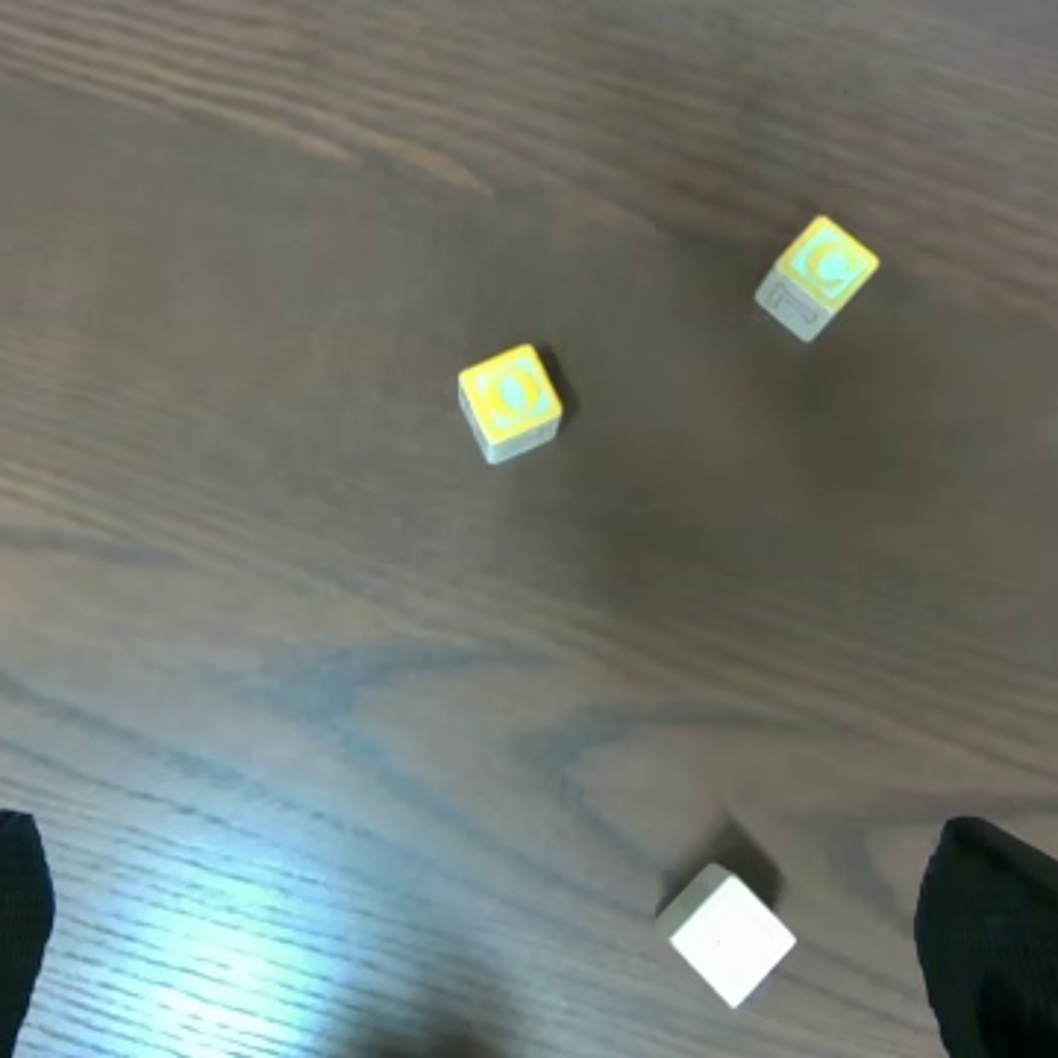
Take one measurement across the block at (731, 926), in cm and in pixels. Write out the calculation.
Actual size: about 3.0 cm
Opposite edges: (693, 965), (757, 901)
Size in pixels = sqrt((757 - 693)^2 + (965 - 901)^2) = 91 px
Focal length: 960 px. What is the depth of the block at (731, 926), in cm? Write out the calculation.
Depth = focal length * actual size / size in pixels = 960 * 3.0 / 91 = 31.6 cm
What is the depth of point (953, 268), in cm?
39.1
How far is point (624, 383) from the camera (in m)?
0.380
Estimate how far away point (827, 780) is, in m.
0.350
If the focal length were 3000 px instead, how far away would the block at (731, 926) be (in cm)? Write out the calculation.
Depth = focal length * actual size / size in pixels = 3000 * 3.0 / 91 = 98.9 cm
